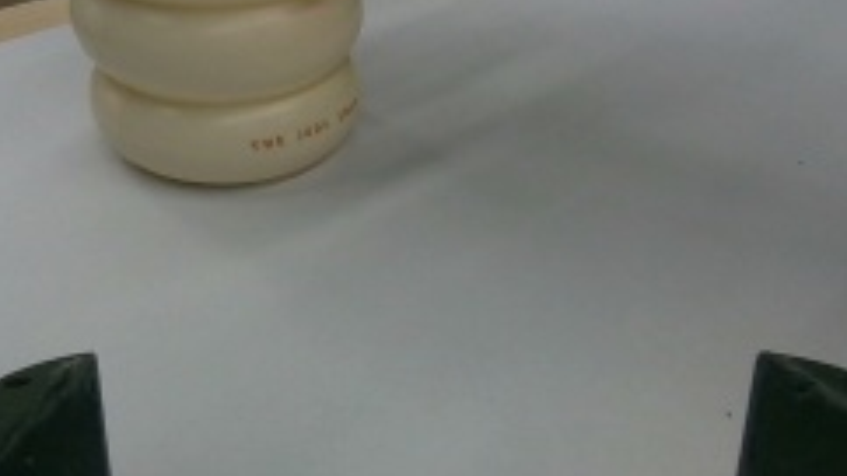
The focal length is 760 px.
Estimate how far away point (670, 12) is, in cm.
42.1
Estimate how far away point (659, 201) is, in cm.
28.8
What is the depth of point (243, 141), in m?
0.26
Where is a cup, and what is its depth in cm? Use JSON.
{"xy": [222, 75], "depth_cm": 24.5}
